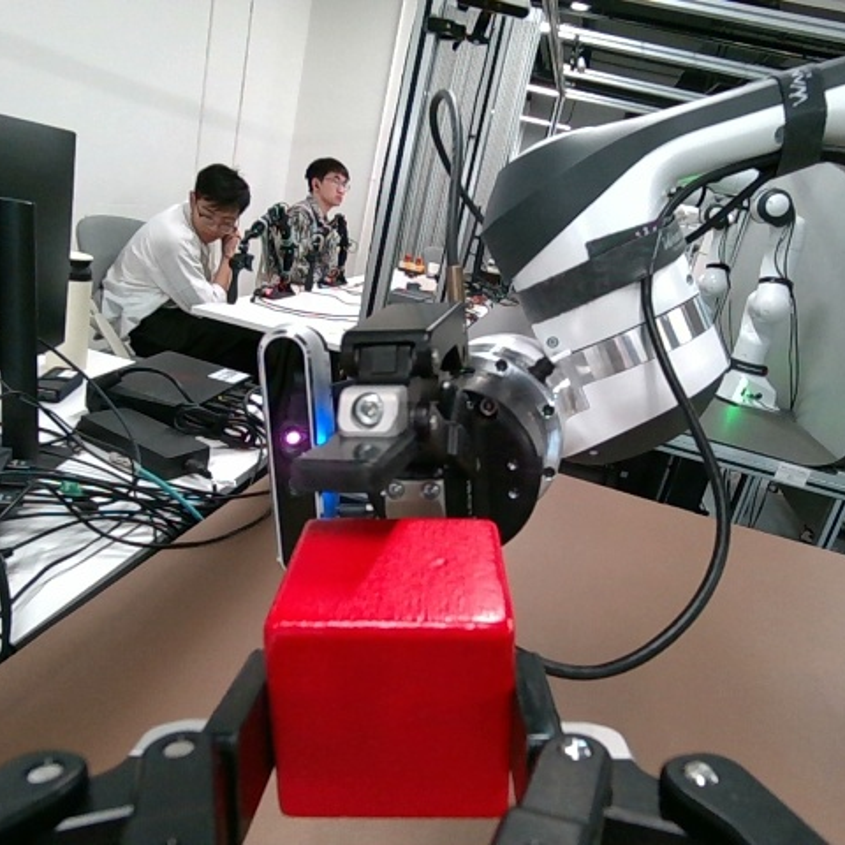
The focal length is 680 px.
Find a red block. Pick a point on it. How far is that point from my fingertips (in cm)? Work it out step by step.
Where the fingertips would meet: at (393, 688), depth ≈ 16.4 cm
Red block: at (389, 620), depth ≈ 13.3 cm
Forward = object depth - fingertip depth = 13.3 - 16.4 = -3.1 cm
Right of the fingertips ≈ 0.1 cm
Down from the fingertips ≈ -2.5 cm
Distance = √(forward² + right² + down²) = √((-3.1)² + 0.1² + (-2.5)²) = 4.0 cm
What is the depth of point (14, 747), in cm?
49.4
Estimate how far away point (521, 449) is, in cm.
29.3
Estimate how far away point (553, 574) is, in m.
0.932
